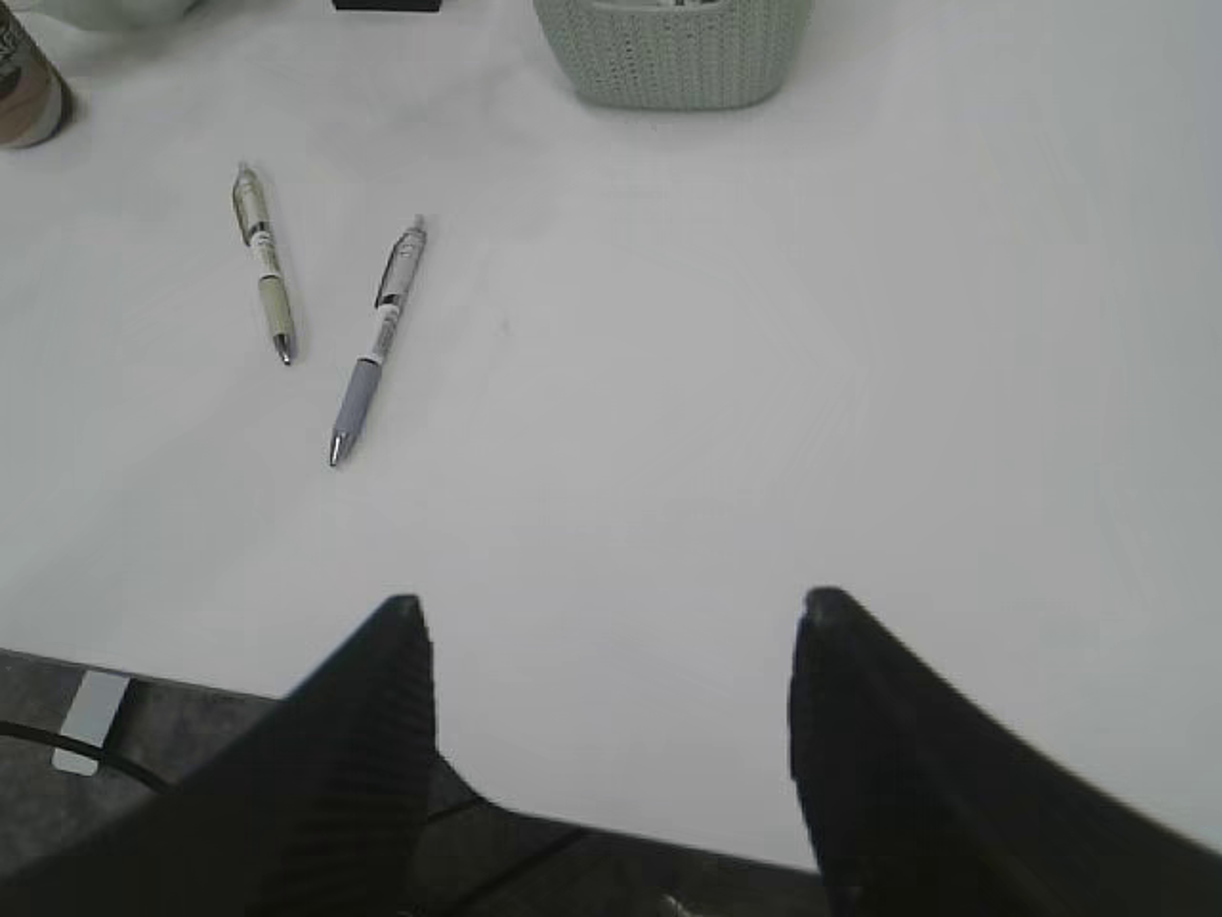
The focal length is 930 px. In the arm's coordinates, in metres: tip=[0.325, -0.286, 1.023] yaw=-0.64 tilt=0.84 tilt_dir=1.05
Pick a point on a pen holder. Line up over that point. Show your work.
Pen holder: pixel (652, 52)
Spot straight below the gripper: (684, 756)
Error right in the picture ≈ -0.001 m
Error up in the picture ≈ 0.337 m
Picture right, in the arm's axes = (cos(yaw), sin(yaw)) = (cos(-0.64), sin(-0.64)) = (0.802, -0.597)
Picture up, in the arm's axes = (-sin(yaw), cos(yaw)) = (0.597, 0.802)
Move = error right × picture right + error up × picture up = -0.001 × (0.802, -0.597) + 0.337 × (0.597, 0.802) = (0.200, 0.271) m
Target = tip + move = (0.325, -0.286) + (0.200, 0.271) = (0.525, -0.015) m
Length of the move = √(0.200² + 0.271²) = 0.337 m
Lined up already (within 0.02 m)? 0.337 ≥ 0.02, so no
